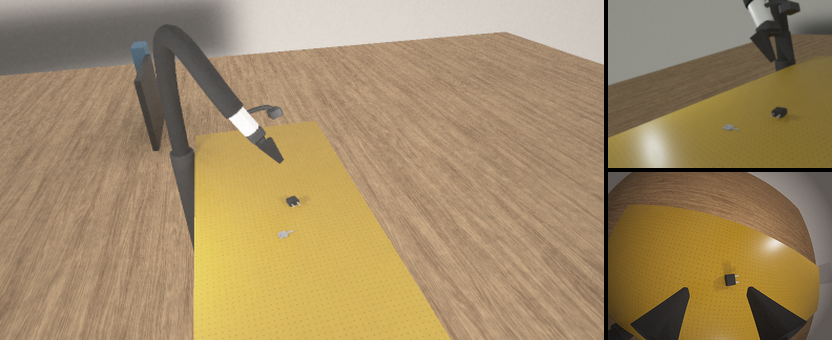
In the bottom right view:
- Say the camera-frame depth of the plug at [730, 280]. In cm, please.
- 24.4 centimetres
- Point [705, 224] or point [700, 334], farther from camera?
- point [705, 224]
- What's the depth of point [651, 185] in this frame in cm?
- 115.5 centimetres
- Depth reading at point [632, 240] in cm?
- 20.3 centimetres
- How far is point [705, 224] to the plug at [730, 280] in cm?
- 20.1 centimetres
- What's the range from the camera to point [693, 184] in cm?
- 142.7 centimetres
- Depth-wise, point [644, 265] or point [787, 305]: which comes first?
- point [644, 265]
